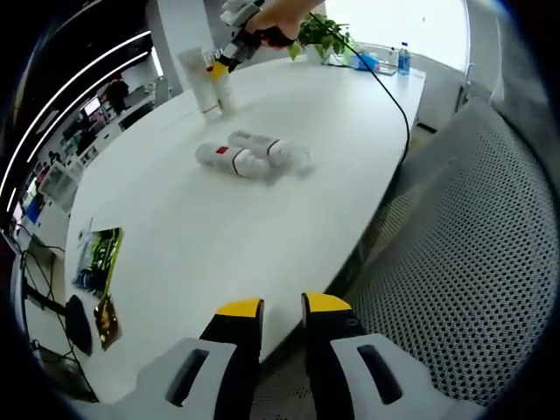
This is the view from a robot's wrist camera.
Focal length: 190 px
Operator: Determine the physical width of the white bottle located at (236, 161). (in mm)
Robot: 32
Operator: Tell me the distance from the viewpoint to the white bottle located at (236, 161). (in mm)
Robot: 204
